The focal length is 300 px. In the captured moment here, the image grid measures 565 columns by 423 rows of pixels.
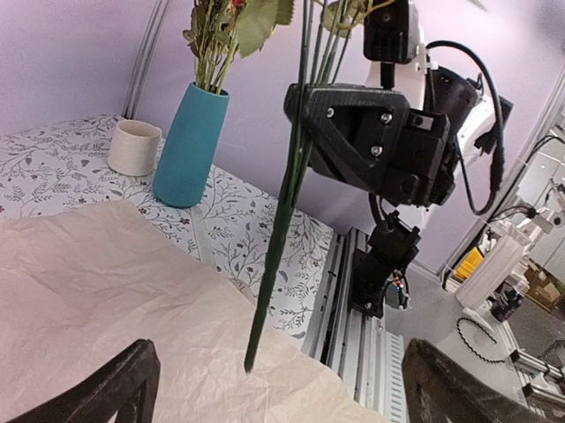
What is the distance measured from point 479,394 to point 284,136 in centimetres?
71.2

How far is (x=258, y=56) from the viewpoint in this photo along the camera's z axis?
2.203 feet

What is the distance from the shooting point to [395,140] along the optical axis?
0.182 metres

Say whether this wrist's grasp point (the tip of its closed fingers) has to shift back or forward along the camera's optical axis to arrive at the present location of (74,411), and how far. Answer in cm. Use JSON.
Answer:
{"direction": "back", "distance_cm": 4.6}

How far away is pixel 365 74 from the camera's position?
2.053ft

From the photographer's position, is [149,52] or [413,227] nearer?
[413,227]

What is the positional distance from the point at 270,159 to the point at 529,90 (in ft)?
2.279

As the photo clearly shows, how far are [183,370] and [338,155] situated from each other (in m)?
0.253

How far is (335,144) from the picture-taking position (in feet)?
0.511

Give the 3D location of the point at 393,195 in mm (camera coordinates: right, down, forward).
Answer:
(72, -8, 181)

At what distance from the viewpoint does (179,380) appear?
253mm

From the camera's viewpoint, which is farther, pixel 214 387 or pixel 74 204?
pixel 74 204

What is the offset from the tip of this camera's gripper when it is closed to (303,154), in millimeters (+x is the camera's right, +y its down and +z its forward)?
(12, -80, 61)

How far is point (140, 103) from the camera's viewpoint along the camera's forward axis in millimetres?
805

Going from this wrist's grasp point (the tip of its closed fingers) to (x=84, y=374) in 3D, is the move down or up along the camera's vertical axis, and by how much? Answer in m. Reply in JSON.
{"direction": "down", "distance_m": 0.104}

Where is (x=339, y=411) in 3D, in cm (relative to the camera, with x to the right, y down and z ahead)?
(6.9, 23.7, 28.9)

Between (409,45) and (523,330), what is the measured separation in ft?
3.213

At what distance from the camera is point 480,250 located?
0.656m

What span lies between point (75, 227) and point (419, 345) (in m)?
0.437

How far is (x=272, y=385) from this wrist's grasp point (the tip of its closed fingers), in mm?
237

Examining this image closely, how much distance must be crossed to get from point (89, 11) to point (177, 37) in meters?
0.269

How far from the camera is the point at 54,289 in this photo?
0.883ft

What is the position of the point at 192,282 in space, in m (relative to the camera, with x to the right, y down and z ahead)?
(-0.111, 0.094, 0.362)

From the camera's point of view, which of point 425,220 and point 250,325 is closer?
point 250,325

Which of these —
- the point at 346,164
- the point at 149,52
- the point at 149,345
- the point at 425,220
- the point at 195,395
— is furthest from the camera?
the point at 149,52

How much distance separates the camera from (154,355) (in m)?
0.091

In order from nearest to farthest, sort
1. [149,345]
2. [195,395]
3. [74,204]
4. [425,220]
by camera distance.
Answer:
1. [149,345]
2. [195,395]
3. [74,204]
4. [425,220]
